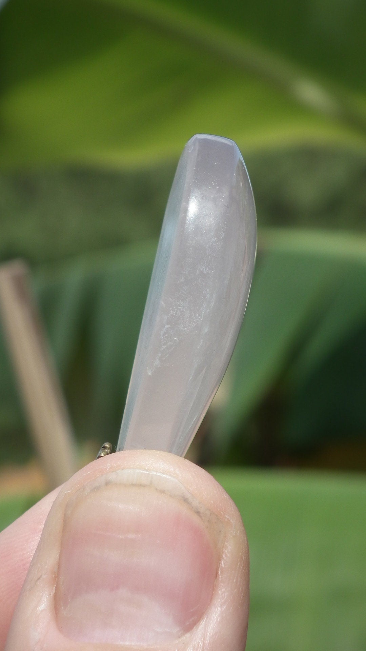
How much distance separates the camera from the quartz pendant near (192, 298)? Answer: Around 8.0 centimeters.
